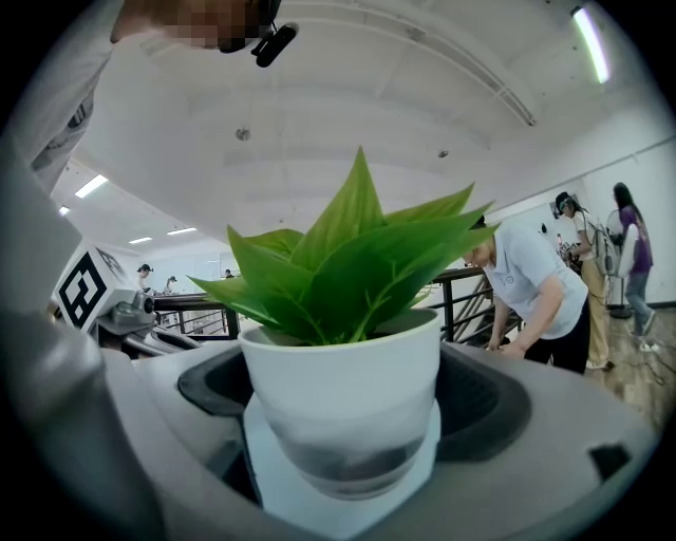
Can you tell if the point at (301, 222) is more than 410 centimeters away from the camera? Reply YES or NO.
YES
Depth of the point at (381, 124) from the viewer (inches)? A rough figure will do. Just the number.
92
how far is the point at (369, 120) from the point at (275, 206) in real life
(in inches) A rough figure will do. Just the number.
148
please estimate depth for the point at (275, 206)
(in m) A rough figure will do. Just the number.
4.80
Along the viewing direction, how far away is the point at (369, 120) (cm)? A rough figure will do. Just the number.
226
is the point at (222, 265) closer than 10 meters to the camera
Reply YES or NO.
YES
